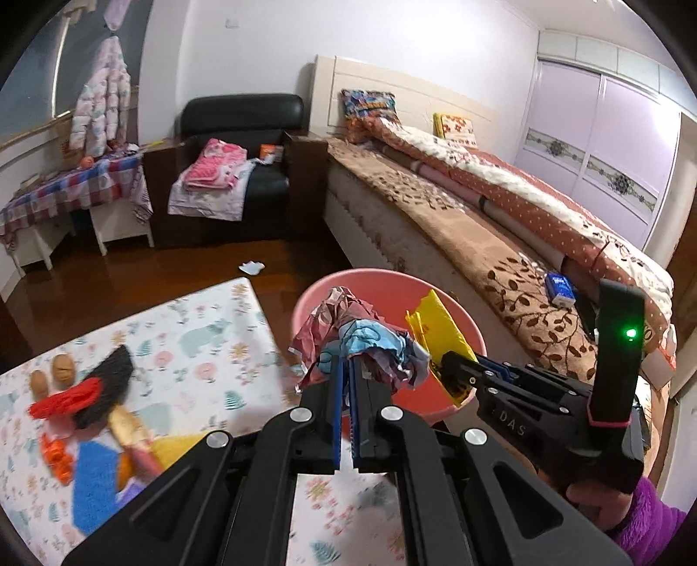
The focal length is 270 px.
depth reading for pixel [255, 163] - 1.239 metres
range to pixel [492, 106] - 1.781 metres
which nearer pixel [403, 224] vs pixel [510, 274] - Pixel [510, 274]
